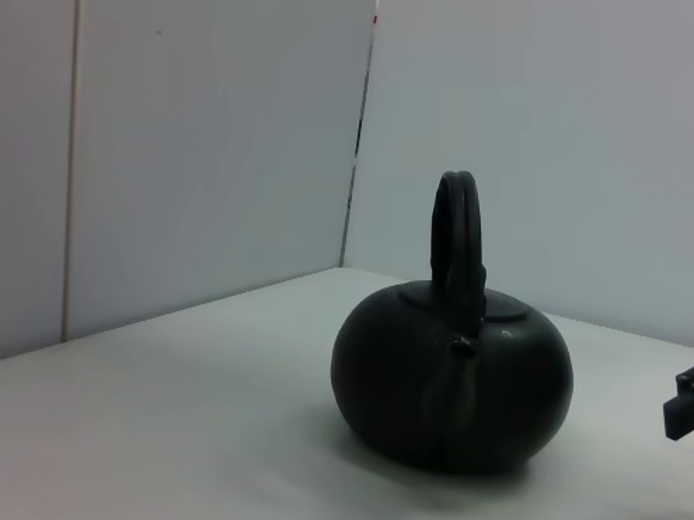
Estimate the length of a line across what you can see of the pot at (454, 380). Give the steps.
Real size ≈ 11.7 cm
Edges: (385, 288), (567, 410)
Size in pixels = √((567 - 385)² + (410 - 288)²) = 219 px
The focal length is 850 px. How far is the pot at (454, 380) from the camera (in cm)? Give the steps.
Depth = focal length × real size / size in pixels = 850 × 11.7 / 219 = 45.4 cm
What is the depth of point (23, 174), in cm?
51.9
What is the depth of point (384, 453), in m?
0.472
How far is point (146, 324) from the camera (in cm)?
64.9
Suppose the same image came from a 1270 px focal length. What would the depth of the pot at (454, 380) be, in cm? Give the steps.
Depth = focal length × real size / size in pixels = 1270 × 11.7 / 219 = 67.8 cm
